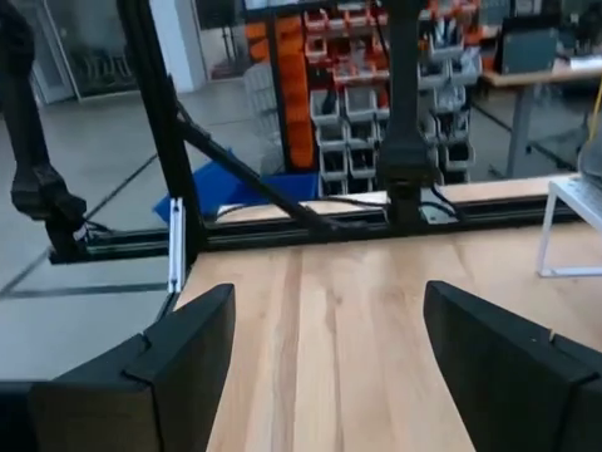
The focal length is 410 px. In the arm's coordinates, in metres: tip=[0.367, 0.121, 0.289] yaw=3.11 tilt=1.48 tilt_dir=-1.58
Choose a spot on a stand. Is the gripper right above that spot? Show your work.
Stand: at (601, 226)
Going straight down, the gripper lands: below the picture
Error right in the picture ~ 0.278 m
Error up in the picture ~ 0.274 m
Picture right, in the arm's axes = (cos(yaw), sin(yaw)) = (cos(3.11), sin(3.11)) = (-1.000, 0.032)
Picture up, in the arm's axes = (-sin(yaw), cos(yaw)) = (-0.032, -1.000)
Move = error right * picture right + error up * picture up = 0.278 * (-1.000, 0.032) + 0.274 * (-0.032, -1.000) = (-0.287, -0.265) m
New position = tip + move = (0.367, 0.121) + (-0.287, -0.265) = (0.080, -0.144) m
Length of the move = sqrt((-0.287)**2 + (-0.265)**2) = 0.391 m
Lined up (within 0.02 m)? 0.391 >= 0.02, so no
